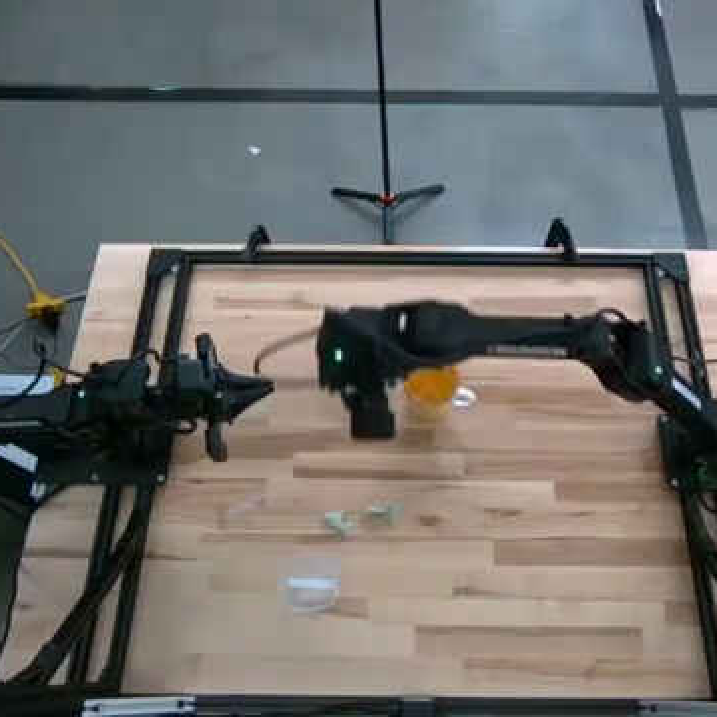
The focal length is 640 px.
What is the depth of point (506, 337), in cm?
71.6
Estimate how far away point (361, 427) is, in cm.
84.2
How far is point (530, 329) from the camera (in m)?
0.72
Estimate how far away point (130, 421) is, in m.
0.85
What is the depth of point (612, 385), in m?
0.74
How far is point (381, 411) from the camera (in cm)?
86.2
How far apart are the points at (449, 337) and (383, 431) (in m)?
0.20
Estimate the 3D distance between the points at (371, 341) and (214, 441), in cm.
26.1
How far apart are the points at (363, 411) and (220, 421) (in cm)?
20.1
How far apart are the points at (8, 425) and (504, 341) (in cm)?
67.2
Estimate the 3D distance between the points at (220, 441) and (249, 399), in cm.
7.9
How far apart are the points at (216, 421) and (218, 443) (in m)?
0.04
